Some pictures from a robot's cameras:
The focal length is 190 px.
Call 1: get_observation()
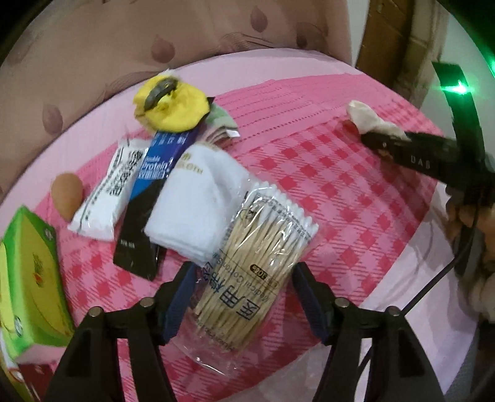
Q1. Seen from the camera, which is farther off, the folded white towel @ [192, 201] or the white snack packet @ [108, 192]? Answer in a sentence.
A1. That's the white snack packet.

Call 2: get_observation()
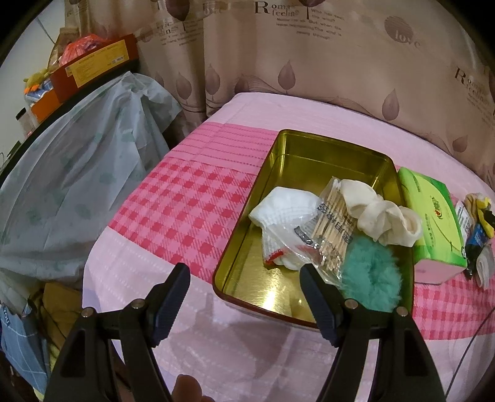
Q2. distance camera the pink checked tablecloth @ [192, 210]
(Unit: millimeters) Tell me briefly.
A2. Around 235mm.

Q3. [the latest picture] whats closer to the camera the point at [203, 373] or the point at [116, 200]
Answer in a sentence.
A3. The nearer one is the point at [203, 373].

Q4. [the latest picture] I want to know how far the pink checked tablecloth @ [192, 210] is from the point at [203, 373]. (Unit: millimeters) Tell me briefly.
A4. roughly 189mm

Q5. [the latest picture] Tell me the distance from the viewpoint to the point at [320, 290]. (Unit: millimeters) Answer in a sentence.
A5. I'd say 82mm.

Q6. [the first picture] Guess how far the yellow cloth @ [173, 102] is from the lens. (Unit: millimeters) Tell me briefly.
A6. Depth: 115mm.

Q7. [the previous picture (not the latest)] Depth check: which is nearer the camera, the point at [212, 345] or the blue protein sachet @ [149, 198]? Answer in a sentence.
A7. The point at [212, 345] is in front.

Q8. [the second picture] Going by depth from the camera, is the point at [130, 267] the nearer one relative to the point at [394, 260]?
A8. No.

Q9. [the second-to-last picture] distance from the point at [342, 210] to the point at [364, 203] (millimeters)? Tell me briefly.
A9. 23mm or so.

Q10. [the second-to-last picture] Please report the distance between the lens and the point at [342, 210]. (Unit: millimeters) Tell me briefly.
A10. Somewhere near 124mm.

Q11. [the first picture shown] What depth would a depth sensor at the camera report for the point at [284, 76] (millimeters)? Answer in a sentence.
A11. I'd say 240mm.

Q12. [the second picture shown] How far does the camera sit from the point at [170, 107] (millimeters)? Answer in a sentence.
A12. It's about 650mm away.

